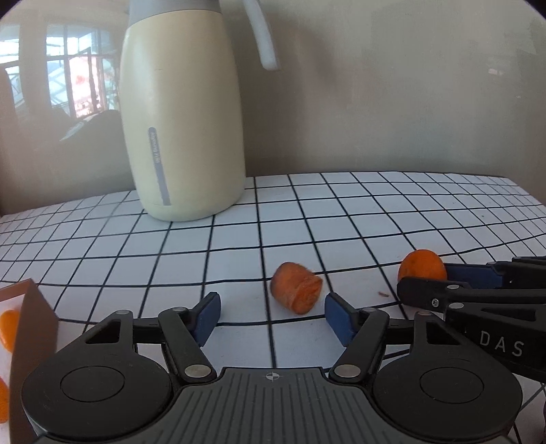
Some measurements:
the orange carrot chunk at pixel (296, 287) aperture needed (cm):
3.3
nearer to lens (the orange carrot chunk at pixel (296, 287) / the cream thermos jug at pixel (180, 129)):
orange carrot chunk
